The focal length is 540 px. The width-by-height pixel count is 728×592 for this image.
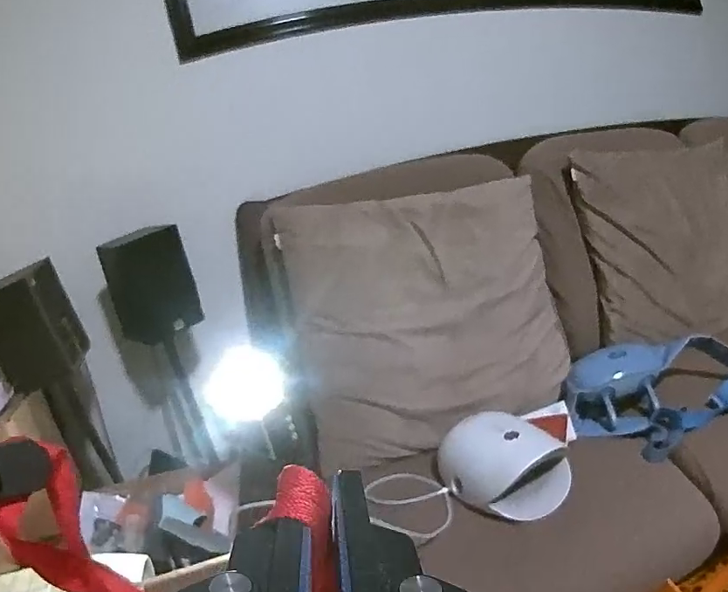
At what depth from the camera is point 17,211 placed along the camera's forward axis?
110.6 centimetres

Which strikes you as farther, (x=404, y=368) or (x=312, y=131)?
(x=312, y=131)

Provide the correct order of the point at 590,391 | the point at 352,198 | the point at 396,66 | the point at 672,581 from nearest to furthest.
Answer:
the point at 672,581, the point at 590,391, the point at 352,198, the point at 396,66

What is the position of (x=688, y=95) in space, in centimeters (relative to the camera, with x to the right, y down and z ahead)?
(107.7, -67.7, 145.5)

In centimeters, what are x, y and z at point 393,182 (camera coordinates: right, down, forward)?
(6.6, -25.0, 116.0)

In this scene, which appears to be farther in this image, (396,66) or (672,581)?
(396,66)

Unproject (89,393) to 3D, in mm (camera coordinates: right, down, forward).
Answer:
(-663, 228, 1165)

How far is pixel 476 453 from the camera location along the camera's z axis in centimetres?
77.7

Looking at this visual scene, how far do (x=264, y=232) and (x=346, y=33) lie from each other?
546mm

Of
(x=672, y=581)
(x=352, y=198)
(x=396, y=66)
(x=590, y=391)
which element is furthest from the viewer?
(x=396, y=66)

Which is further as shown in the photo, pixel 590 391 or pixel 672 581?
pixel 590 391

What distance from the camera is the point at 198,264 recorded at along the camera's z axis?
4.074 feet

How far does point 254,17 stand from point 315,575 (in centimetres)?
130.9

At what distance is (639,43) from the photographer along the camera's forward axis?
138.6 cm

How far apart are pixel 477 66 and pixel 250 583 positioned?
141.7 centimetres

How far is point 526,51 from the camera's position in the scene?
1.315m

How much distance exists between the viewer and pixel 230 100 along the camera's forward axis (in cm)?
118.4

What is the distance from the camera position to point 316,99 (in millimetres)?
1227

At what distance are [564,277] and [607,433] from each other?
1.315 ft

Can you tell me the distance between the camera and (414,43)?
4.098 ft

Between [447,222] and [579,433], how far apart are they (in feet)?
1.591

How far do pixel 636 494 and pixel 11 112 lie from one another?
1.526 meters

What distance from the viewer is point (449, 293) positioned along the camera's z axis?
1.026m
